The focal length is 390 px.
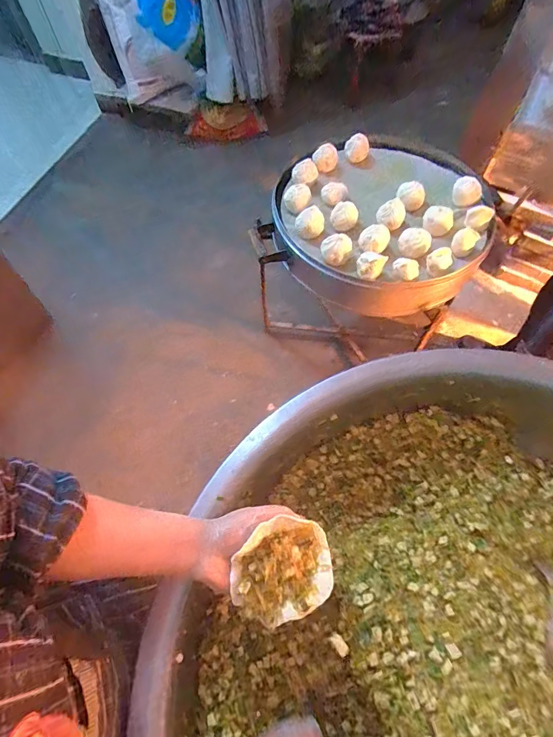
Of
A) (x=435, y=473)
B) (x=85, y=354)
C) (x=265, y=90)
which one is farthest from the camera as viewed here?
(x=265, y=90)

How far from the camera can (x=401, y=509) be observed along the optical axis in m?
0.565

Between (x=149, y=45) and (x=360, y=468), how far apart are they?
84.53 inches

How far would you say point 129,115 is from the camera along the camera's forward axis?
6.778ft

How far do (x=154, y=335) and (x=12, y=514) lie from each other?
1.270 m

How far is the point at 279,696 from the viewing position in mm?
467

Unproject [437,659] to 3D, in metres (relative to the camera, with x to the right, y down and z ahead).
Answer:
(0.168, 0.305, 0.413)

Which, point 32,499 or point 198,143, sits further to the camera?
point 198,143

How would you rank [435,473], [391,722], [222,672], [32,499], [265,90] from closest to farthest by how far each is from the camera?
[32,499] < [391,722] < [222,672] < [435,473] < [265,90]

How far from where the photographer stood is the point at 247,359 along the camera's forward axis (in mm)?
1491

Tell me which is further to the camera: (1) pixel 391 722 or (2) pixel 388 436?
(2) pixel 388 436

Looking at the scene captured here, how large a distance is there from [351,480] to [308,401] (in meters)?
0.167

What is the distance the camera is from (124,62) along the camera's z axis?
1871 millimetres

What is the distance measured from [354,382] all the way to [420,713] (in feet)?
1.131

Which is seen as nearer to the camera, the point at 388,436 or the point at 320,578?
the point at 320,578

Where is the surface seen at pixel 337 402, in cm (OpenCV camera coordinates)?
(7.8, 4.4, 50.6)

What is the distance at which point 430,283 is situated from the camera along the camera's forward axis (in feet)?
2.919

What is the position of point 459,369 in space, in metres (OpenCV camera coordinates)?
(0.239, 0.001, 0.514)

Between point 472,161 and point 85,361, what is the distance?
157.6cm

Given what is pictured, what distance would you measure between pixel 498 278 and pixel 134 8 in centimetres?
187.6

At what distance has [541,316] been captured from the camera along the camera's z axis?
113.3 cm

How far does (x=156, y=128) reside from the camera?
2086 mm

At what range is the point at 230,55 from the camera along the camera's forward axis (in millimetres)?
1871
